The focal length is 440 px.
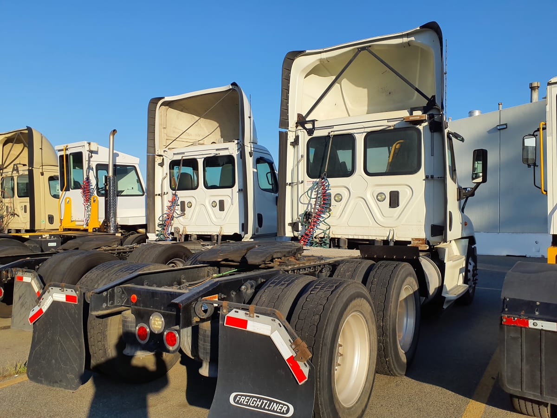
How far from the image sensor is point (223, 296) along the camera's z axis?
10.7 feet

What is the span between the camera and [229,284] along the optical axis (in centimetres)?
330

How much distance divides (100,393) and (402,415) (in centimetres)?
272

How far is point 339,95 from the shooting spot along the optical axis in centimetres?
695

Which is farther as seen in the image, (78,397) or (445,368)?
(445,368)

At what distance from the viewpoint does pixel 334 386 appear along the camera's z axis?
296 cm

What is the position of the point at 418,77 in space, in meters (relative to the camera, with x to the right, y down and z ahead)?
(2.07, -1.94, 6.43)

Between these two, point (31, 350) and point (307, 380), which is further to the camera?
point (31, 350)

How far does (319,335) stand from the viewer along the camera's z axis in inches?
114

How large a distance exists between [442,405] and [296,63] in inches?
190

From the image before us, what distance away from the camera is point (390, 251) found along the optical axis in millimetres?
5418

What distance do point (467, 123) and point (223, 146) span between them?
13604 mm

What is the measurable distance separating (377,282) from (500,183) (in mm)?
14741

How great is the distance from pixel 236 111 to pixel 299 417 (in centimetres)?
704

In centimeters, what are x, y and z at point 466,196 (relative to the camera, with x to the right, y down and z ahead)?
(286, -19, 662)

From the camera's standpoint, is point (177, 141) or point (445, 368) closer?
point (445, 368)

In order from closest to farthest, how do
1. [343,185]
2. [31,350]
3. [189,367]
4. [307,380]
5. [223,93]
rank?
[307,380] → [31,350] → [189,367] → [343,185] → [223,93]

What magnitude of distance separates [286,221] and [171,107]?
3686mm

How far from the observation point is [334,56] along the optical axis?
252 inches

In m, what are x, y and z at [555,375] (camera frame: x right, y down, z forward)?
(1.92, 1.15, 3.02)

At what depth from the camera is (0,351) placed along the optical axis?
5332 millimetres

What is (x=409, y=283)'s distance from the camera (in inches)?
193

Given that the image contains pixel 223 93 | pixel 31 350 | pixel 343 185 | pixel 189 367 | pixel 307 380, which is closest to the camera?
pixel 307 380
